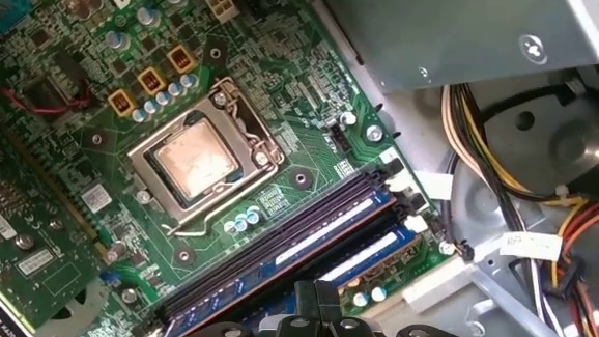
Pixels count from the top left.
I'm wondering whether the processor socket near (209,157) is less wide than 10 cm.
Yes
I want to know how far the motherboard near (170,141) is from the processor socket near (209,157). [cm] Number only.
2
